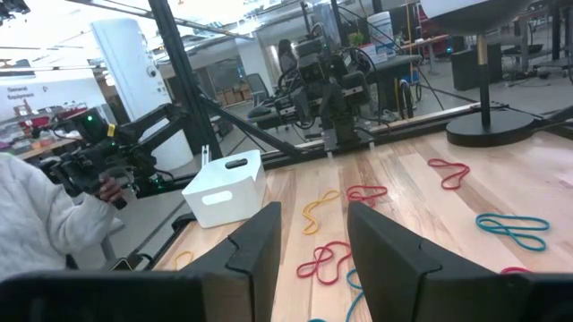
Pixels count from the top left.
(1) Does point (x=228, y=29) appear deeper in the image than the bin at (x=227, y=187)? (Y/N)
Solution: Y
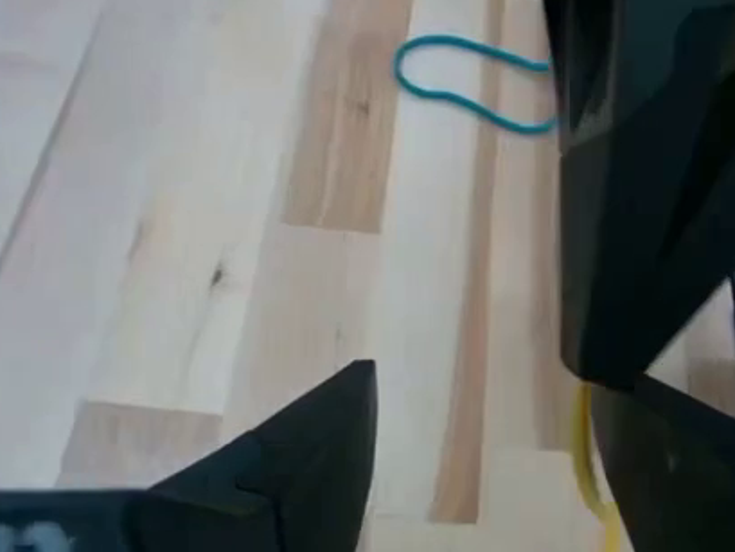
(2) Does point (x=414, y=141) appear deeper in the image than point (x=626, y=443)? (Y/N)
Solution: Y
